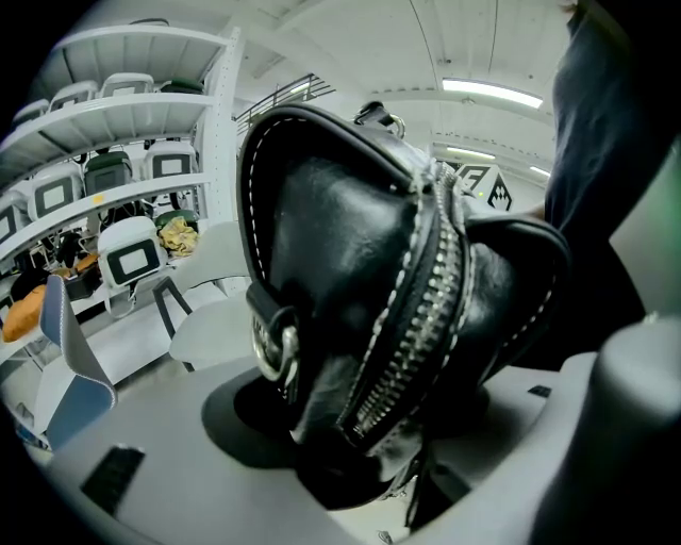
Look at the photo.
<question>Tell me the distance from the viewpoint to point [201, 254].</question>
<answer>63.2 cm</answer>
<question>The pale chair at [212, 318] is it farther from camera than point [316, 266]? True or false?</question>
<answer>True</answer>
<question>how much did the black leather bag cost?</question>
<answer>i can't tell its price from a photo.</answer>
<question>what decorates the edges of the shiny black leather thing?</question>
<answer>white dashed stitching</answer>
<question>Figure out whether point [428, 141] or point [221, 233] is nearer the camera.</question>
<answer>Point [221, 233]</answer>
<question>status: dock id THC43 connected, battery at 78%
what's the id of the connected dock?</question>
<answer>it's THC43</answer>
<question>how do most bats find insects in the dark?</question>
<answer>they make high-pitched calls and listen for the echoes.</answer>
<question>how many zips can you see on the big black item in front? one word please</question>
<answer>one</answer>
